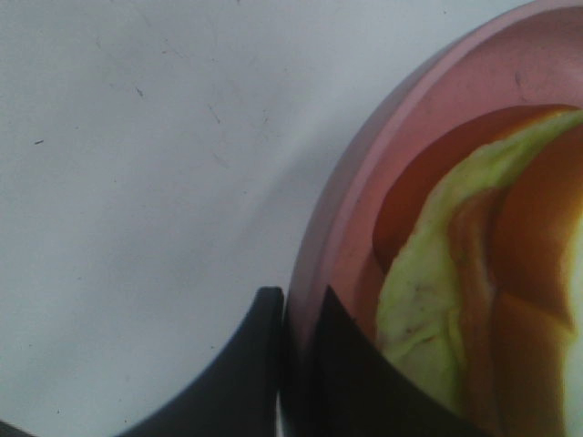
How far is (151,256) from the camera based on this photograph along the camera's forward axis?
25.2cm

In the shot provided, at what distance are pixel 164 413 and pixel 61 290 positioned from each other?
0.193 metres

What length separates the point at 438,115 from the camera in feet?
0.455

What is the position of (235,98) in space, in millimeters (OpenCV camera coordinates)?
(-34, -61, 272)

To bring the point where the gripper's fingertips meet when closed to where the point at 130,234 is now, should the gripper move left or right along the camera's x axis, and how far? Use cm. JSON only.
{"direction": "left", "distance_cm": 8.7}

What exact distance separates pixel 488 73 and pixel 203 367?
8.58 inches

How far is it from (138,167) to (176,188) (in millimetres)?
23

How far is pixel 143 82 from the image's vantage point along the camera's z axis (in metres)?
0.246

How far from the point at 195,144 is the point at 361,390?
21.0 centimetres

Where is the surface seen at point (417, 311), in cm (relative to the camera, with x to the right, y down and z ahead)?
(3.5, 3.1, 12.8)

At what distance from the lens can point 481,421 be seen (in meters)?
0.126

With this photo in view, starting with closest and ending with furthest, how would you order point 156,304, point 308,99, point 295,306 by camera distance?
point 295,306 < point 156,304 < point 308,99

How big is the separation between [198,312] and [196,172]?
8.2 centimetres

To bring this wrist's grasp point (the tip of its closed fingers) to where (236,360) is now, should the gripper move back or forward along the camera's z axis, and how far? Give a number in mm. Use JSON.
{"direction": "back", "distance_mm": 40}

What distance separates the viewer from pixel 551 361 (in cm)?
11.7

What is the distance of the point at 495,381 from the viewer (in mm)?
125

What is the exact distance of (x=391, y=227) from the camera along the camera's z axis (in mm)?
131

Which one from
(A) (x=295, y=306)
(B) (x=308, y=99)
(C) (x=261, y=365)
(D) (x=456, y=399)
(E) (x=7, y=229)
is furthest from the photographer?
(B) (x=308, y=99)

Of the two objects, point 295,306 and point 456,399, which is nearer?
point 295,306

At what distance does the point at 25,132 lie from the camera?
22.1 cm

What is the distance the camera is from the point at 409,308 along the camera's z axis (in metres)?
0.128

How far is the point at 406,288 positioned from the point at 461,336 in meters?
0.020

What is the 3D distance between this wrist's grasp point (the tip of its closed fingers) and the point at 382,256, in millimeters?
33

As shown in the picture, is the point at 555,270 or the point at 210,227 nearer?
the point at 555,270

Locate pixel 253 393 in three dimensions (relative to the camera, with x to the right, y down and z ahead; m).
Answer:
(-0.006, 0.030, 0.070)

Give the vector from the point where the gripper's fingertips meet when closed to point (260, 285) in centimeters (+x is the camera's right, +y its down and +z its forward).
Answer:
(-2.0, 2.2, 16.4)
